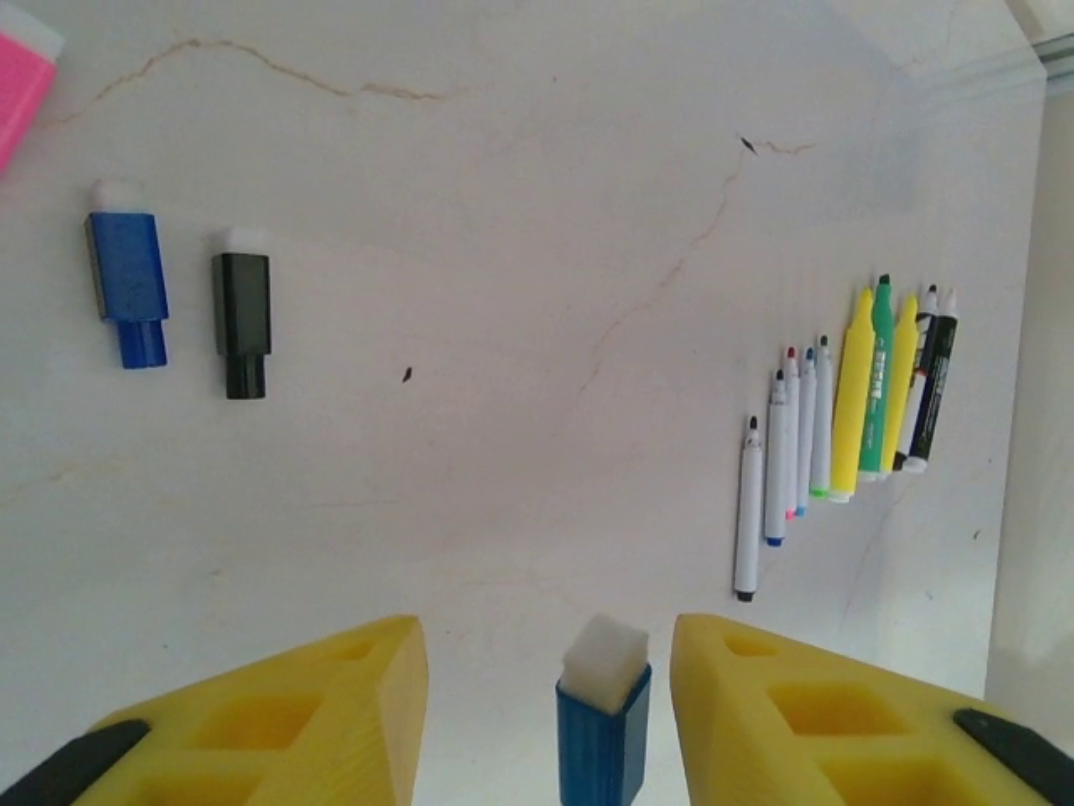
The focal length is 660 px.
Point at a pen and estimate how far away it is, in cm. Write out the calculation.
Location: (750, 479)
Opposite edges: (745, 602), (755, 417)
Span in the image = sqrt((755 - 745)**2 + (602 - 417)**2) = 185 px
Physical span ~ 8.9 cm
Distance from the camera = focal length * physical span / span in the image = 660 * 8.9 / 185 = 31.8 cm
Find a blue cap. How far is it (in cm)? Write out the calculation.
Location: (601, 748)
Opposite edges: (559, 735), (645, 735)
Span in the image = 645 - 559 = 86 px
Physical span ~ 1.3 cm
Distance from the camera = focal length * physical span / span in the image = 660 * 1.3 / 86 = 10.0 cm
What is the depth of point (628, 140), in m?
0.252
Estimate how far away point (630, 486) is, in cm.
26.5
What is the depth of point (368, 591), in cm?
19.3
